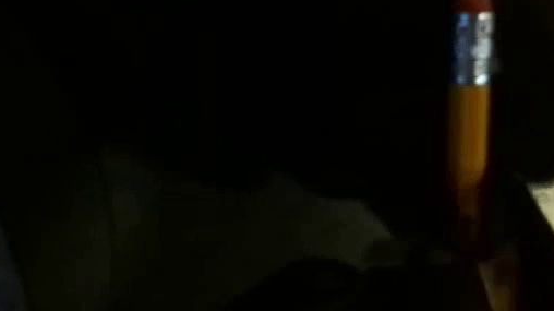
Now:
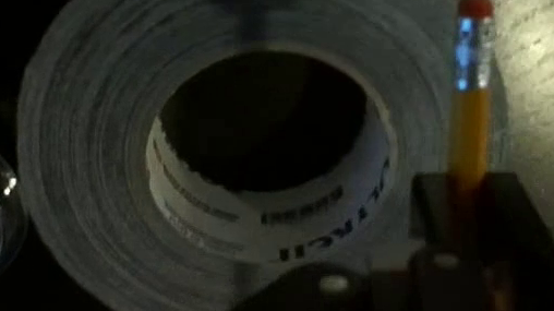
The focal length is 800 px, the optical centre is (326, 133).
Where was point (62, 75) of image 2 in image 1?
out of view
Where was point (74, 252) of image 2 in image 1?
out of view
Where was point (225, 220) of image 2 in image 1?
out of view
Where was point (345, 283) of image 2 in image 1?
on the gripper
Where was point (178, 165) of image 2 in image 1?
out of view
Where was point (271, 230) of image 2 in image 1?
out of view
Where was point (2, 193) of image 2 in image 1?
out of view
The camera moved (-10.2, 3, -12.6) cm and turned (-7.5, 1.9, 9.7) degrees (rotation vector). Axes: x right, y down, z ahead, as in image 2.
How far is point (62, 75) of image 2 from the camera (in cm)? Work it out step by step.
Same point in image 1: out of view, so can't triangulate
Estimated depth ≈ 23.0 cm
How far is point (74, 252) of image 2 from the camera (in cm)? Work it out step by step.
Same point in image 1: out of view, so can't triangulate
Estimated depth ≈ 25.8 cm
